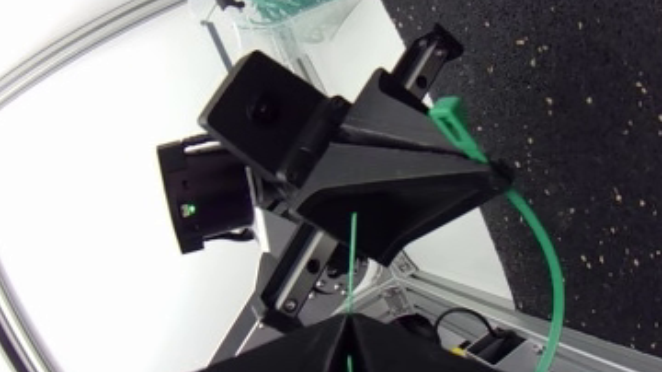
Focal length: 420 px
1. Checking: how far is point (x=361, y=249) from my camera right now?
171 mm
2. At what distance from the camera does point (x=585, y=69) appear?
239 mm
3. please estimate depth for point (x=585, y=354)
331 mm
4. Estimate how far point (x=585, y=69) lies from point (x=361, y=249) in the physical scene.
204 mm
5. Point (x=113, y=21) is how far from the camera?
682 mm
6. Which is more close to camera, point (x=70, y=232) or point (x=271, y=76)?
point (x=271, y=76)
7. What's the depth of point (x=245, y=122) in this frame?
189 mm
8. What's the straight distance from point (x=70, y=232) over to point (x=245, y=122)?
688 mm
